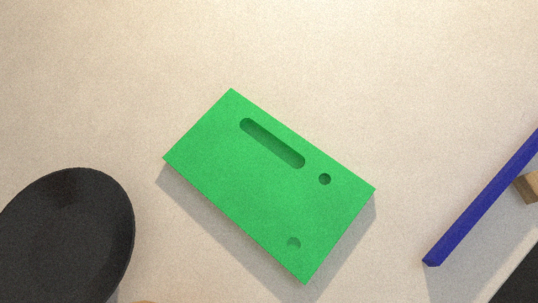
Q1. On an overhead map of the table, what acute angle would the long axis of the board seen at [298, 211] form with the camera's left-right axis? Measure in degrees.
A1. 40 deg.

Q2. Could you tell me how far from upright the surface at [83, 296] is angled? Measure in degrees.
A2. 62 deg.

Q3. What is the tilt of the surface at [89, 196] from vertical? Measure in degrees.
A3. 65 deg.

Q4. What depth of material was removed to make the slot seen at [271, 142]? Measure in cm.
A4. 1 cm.

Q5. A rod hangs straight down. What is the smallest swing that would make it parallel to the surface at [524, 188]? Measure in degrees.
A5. 0 deg.

